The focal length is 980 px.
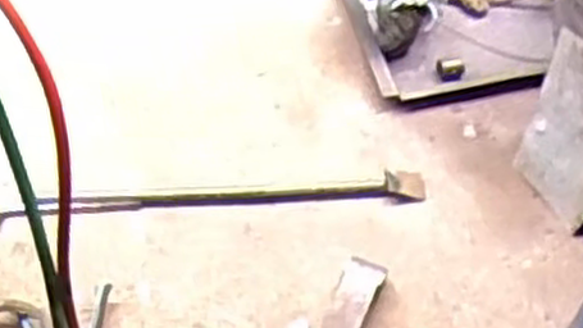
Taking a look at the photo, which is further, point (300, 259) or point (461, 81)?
point (461, 81)

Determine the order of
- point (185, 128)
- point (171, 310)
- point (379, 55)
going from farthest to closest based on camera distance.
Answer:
point (379, 55) → point (185, 128) → point (171, 310)

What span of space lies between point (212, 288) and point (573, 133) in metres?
0.62

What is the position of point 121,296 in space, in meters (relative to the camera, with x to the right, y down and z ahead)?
(-0.246, 0.191, 1.401)

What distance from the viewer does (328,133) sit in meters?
1.63

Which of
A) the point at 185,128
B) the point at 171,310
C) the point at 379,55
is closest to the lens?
the point at 171,310

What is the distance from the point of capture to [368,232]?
5.020 feet

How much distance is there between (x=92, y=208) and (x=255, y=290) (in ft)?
0.91

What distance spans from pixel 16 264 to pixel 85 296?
0.12 m

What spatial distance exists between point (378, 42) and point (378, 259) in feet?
1.43

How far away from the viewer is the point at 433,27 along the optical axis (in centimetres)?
178.3

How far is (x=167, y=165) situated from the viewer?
1544mm

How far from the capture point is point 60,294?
0.91 m

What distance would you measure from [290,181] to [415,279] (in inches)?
9.74

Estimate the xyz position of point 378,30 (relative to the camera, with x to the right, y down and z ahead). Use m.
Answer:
(0.148, -0.230, 1.726)

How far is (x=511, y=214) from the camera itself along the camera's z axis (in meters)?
1.61

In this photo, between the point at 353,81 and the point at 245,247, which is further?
the point at 353,81

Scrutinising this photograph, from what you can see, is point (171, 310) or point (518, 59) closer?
point (171, 310)

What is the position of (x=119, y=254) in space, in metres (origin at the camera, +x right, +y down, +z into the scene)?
(-0.253, 0.133, 1.433)

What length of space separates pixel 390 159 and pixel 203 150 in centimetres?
30.5

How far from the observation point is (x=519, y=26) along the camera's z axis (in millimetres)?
1825

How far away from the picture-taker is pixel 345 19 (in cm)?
175.6

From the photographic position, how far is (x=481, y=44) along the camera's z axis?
1.79 metres
